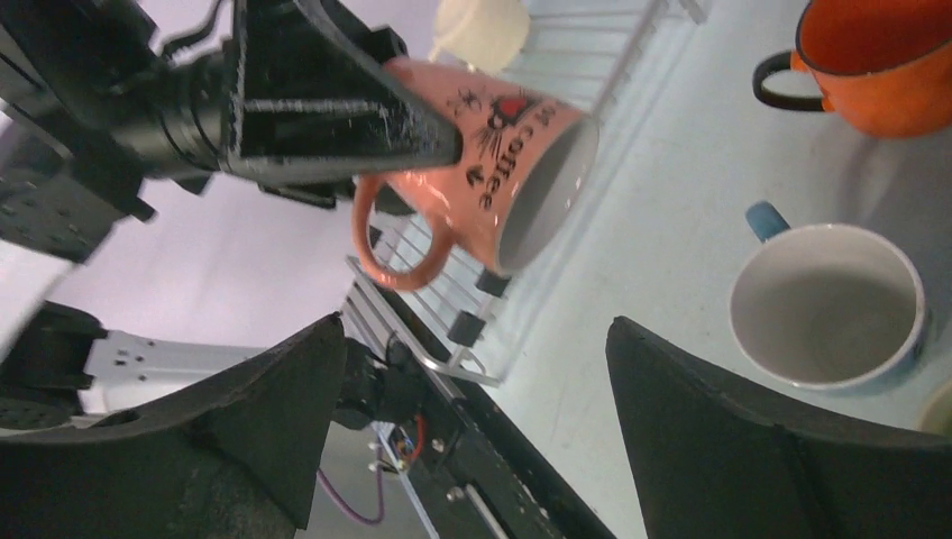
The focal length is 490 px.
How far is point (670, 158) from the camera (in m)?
0.44
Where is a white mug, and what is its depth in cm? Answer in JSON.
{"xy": [481, 27], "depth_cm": 55.9}
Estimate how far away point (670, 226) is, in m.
0.42
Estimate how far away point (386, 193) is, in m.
0.24
